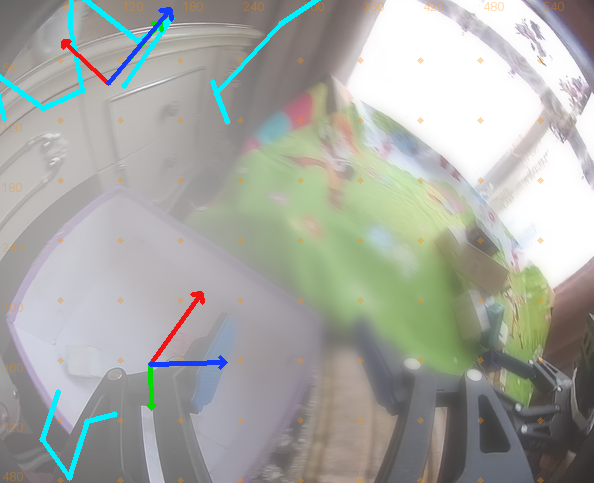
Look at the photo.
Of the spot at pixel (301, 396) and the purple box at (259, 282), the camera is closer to the spot at pixel (301, 396).
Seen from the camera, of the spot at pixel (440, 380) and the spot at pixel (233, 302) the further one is the spot at pixel (233, 302).
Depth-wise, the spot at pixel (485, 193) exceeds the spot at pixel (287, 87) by 179 mm.
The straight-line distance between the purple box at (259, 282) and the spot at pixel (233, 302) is 92 mm.
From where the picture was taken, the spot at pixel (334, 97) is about 357 mm away.
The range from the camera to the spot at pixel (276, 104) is 444 mm.
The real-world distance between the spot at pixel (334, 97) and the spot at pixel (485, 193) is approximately 664 mm.
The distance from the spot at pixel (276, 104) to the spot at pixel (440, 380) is 559 mm.
